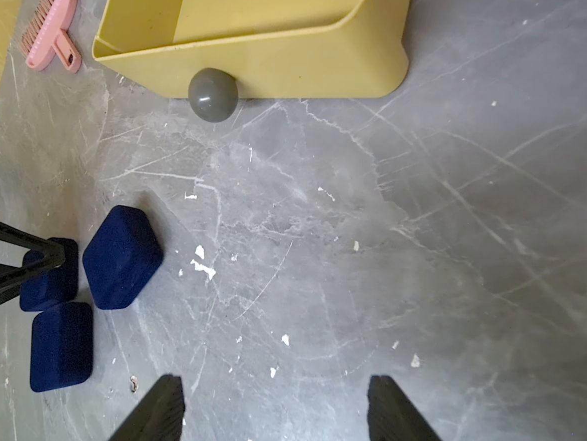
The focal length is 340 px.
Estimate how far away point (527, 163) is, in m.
0.136
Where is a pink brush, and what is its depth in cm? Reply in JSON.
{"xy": [46, 39], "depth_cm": 45.3}
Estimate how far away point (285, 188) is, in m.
0.198
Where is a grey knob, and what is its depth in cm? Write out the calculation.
Position in the image: (213, 91)
Opposite edges: (188, 89), (237, 101)
Size in pixels = √((237 - 188)² + (101 - 89)²) = 50 px
Real size ≈ 2.9 cm
Distance from the camera = focal length × real size / size in pixels = 340 × 2.9 / 50 = 19.7 cm
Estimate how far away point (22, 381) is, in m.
0.328
